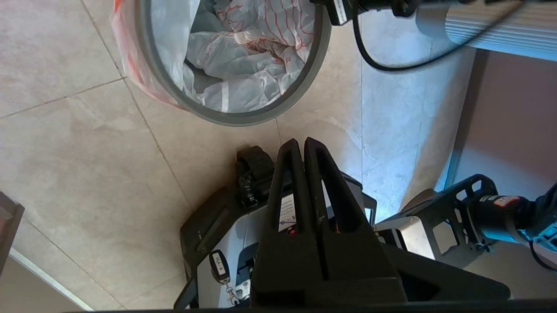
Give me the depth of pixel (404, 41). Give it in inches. 35.0 inches from the camera.
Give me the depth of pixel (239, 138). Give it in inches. 30.0 inches from the camera.
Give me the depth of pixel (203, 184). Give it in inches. 30.5 inches from the camera.
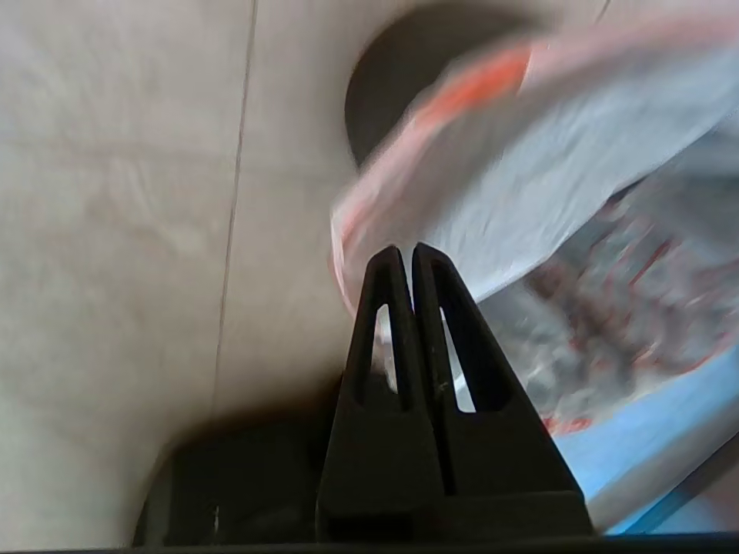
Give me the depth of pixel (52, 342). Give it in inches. 21.6 inches from the camera.
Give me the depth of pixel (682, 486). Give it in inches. 48.8 inches from the camera.
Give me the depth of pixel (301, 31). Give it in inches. 16.4 inches from the camera.
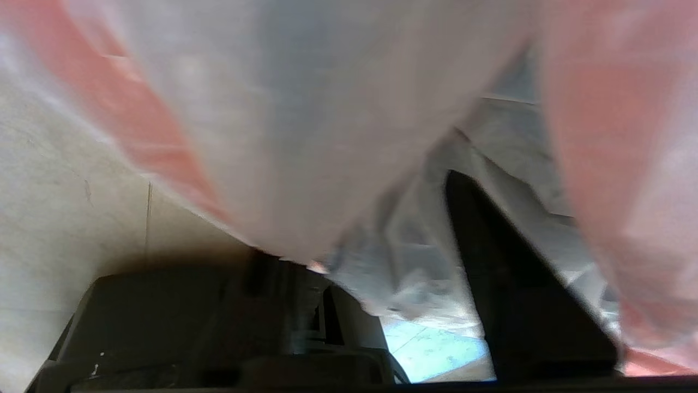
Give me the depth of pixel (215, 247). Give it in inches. 21.0 inches from the camera.
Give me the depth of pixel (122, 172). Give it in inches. 16.2 inches from the camera.
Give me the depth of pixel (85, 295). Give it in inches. 18.8 inches from the camera.
